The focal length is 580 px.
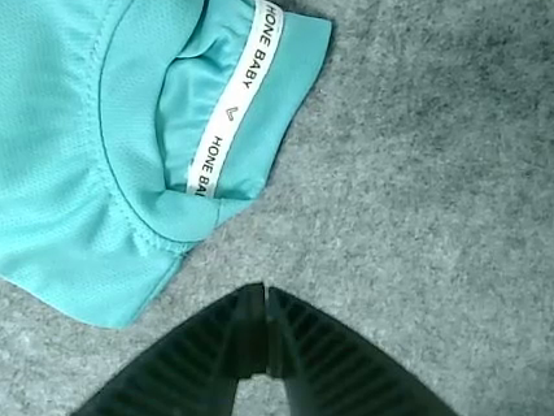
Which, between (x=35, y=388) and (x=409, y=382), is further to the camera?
(x=35, y=388)

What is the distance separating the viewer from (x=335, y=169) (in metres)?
0.211

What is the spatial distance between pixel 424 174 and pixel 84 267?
0.122m

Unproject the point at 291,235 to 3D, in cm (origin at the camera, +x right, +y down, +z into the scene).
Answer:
(0.5, 1.0, 21.8)

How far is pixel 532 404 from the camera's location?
0.220m

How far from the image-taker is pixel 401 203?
210 millimetres

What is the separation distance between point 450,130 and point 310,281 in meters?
0.075

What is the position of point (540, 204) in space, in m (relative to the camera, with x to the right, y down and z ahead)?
(0.094, -0.001, 0.205)

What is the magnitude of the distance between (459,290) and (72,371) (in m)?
0.157

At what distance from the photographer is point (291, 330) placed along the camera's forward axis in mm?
116

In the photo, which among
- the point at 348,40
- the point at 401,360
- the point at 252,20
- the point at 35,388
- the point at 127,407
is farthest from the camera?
the point at 35,388

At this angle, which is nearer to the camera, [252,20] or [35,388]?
[252,20]

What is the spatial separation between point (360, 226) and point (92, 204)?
0.306ft

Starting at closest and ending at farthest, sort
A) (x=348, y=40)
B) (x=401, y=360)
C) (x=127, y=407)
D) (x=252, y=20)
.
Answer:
(x=127, y=407) < (x=252, y=20) < (x=348, y=40) < (x=401, y=360)

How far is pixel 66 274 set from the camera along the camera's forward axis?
0.668 ft

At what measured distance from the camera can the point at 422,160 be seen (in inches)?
8.13

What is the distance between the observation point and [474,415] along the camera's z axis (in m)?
0.224

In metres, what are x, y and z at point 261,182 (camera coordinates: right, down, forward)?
(-0.006, -0.009, 0.207)

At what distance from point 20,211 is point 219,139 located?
6.8 centimetres

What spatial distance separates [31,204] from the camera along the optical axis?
0.193 metres

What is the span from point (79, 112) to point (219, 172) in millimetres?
49

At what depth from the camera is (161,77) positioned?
0.192 metres
